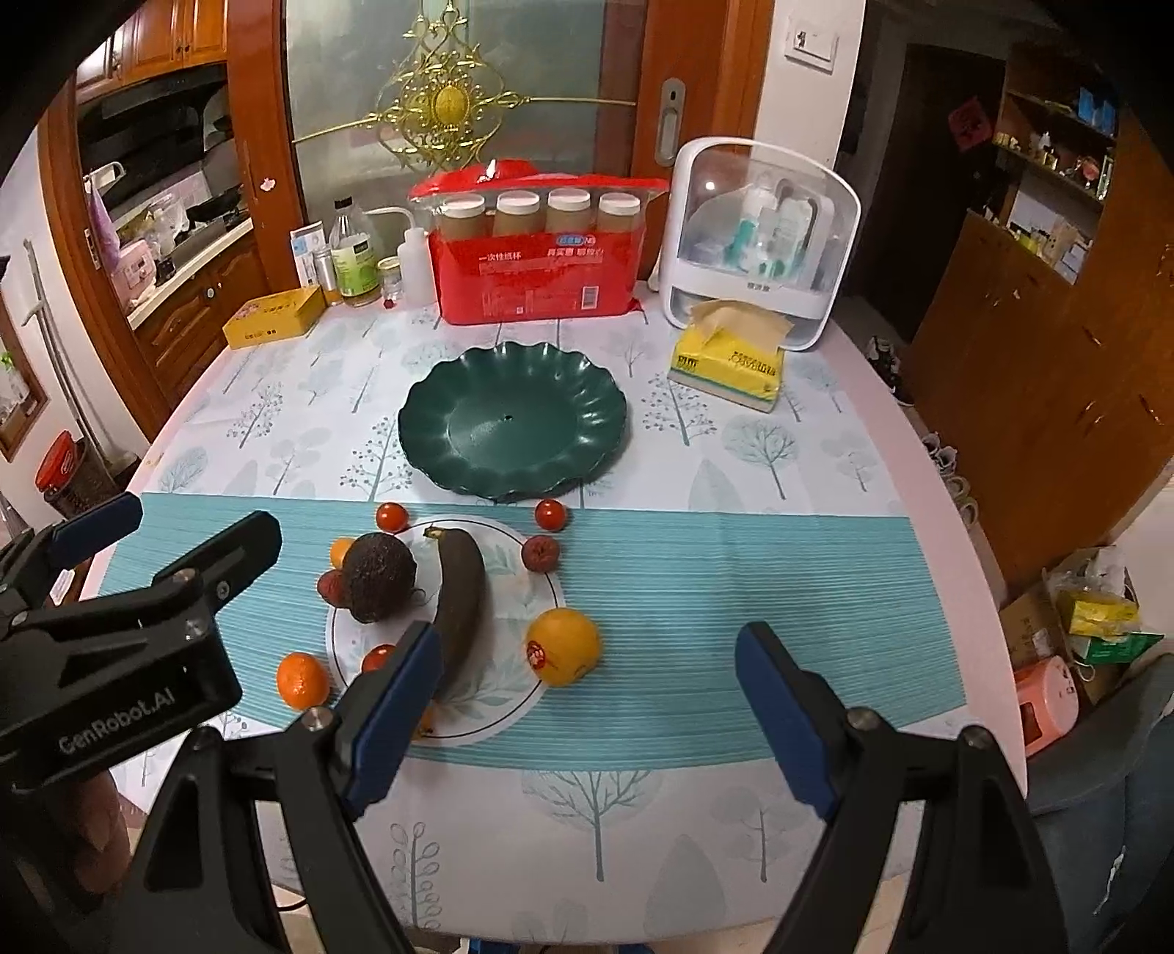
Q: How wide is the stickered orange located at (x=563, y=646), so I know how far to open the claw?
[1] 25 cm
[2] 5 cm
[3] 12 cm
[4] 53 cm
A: 2
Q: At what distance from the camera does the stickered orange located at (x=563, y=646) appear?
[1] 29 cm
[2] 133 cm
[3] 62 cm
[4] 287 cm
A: 1
